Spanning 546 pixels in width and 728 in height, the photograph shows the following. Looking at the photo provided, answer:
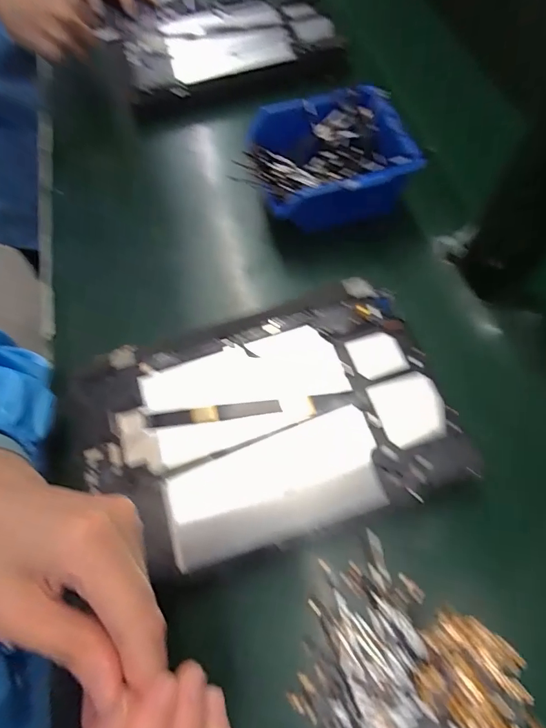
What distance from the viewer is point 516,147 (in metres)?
0.628

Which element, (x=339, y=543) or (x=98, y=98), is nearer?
(x=339, y=543)

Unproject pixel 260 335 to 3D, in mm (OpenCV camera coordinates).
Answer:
(-9, -21, 325)

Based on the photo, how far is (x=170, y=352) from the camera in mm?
319

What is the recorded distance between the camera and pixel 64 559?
0.152 meters

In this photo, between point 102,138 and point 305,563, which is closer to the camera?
point 305,563

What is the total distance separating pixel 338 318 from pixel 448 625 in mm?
208

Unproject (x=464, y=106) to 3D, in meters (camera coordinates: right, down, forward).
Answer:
(0.311, -0.419, 0.703)

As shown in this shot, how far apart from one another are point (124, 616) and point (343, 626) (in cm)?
15.8

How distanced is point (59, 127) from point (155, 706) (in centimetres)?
61.1

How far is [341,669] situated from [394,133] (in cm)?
40.3

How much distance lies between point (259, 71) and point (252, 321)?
328 mm

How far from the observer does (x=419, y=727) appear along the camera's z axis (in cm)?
23.3

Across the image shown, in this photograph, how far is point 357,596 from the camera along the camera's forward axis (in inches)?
10.40

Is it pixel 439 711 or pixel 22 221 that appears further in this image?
pixel 22 221

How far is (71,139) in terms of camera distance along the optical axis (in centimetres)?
54.5

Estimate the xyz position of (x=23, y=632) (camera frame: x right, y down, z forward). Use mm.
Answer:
(-92, 99, 159)

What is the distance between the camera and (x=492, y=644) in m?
0.248

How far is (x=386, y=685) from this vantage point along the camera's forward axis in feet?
0.791

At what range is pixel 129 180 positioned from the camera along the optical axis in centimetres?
55.6

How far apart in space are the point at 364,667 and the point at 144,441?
0.189 meters

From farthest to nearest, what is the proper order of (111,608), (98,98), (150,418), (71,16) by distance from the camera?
(98,98) → (71,16) → (150,418) → (111,608)

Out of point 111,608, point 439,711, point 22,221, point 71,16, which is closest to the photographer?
point 111,608
